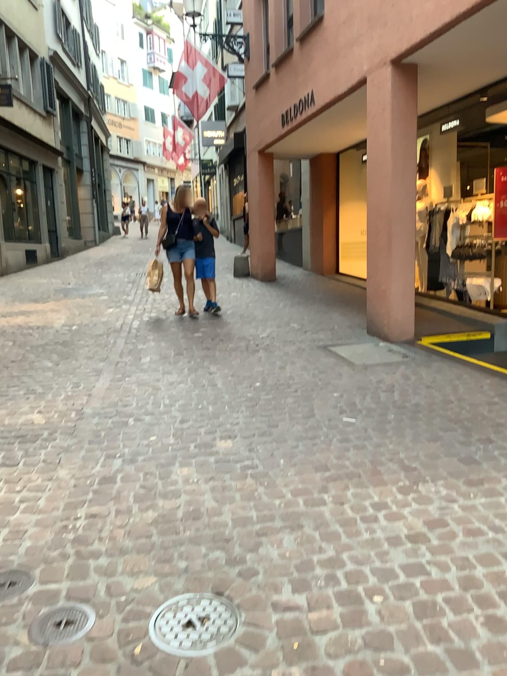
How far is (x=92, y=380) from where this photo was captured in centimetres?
457

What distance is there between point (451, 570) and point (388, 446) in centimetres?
113

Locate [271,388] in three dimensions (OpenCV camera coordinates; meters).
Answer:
(0.15, 0.44, 4.30)

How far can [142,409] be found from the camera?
12.7ft

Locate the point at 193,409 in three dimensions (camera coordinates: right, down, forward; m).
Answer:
(-0.41, 0.54, 3.87)

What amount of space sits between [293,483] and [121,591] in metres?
1.03

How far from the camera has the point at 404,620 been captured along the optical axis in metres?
1.81

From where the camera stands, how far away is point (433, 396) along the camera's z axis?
3975 millimetres

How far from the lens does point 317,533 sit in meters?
2.33

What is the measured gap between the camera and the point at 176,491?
8.95ft

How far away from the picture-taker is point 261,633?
5.83 feet

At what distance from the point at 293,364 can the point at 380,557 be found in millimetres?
2839

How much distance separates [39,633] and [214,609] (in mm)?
564

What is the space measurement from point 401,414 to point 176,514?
1.75 m

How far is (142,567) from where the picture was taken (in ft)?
7.01

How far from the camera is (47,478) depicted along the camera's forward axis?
114 inches

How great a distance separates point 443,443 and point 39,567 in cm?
216

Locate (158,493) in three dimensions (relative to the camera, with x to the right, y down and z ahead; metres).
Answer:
(-0.45, 0.79, 2.70)
